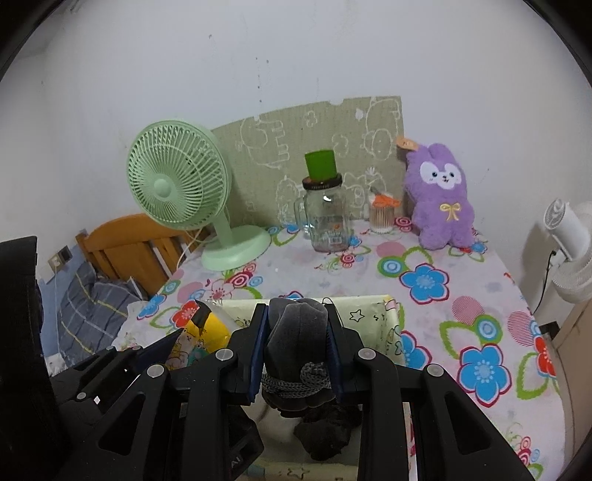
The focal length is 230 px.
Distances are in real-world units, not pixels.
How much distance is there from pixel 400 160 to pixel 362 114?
130 mm

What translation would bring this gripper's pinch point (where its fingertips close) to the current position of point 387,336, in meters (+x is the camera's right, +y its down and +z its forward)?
(0.073, 0.030, 0.034)

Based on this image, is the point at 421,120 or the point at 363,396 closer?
the point at 363,396

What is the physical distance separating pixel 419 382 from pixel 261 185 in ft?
1.756

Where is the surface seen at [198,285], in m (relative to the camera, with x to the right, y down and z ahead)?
(-0.194, 0.066, 0.433)

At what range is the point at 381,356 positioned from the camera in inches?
2.97

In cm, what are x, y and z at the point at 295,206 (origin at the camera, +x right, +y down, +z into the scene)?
(0.2, -11.5, 55.2)

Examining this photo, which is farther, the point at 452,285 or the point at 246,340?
the point at 452,285

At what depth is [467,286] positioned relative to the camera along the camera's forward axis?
273 millimetres

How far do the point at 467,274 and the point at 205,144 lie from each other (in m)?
0.465

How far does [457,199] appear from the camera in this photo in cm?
33.0

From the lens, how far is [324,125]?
43.0 centimetres

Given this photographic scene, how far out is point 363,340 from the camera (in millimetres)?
213

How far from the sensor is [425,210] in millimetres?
361

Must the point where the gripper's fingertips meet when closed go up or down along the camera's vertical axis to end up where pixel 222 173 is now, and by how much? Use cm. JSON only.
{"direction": "up", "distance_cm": 16.4}

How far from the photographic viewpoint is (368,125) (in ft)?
1.337

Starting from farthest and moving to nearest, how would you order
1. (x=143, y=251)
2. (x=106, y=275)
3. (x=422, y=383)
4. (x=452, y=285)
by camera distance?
1. (x=106, y=275)
2. (x=143, y=251)
3. (x=452, y=285)
4. (x=422, y=383)

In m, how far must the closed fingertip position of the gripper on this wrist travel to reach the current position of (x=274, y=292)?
0.248

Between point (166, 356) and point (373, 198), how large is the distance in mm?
430

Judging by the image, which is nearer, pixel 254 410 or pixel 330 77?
pixel 254 410

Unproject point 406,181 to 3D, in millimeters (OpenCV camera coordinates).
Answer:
(223, -142, 398)

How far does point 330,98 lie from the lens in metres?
0.392

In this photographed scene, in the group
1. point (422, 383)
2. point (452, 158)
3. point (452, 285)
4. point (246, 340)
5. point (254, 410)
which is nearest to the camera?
point (422, 383)

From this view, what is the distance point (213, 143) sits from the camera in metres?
0.304

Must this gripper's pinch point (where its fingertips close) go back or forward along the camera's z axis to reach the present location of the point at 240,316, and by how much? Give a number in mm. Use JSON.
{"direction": "forward", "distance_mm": 93}

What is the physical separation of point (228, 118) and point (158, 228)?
41.9 cm

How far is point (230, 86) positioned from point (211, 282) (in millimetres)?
442
